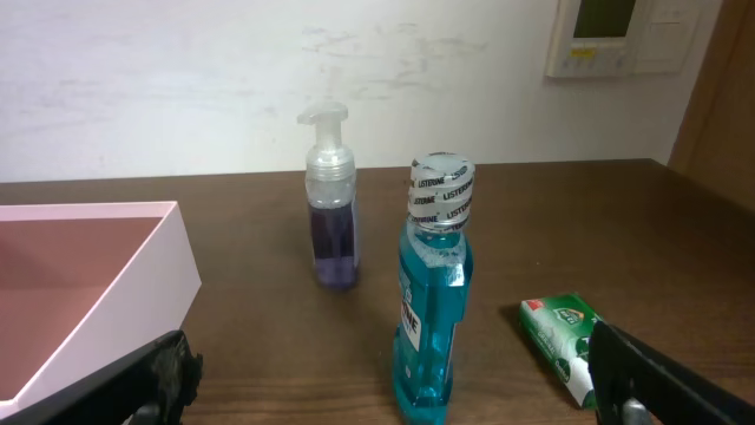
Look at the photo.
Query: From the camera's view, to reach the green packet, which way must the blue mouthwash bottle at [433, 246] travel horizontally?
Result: right
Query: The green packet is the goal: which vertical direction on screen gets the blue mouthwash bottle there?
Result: down
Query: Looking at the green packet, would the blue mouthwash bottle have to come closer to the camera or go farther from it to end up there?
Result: farther
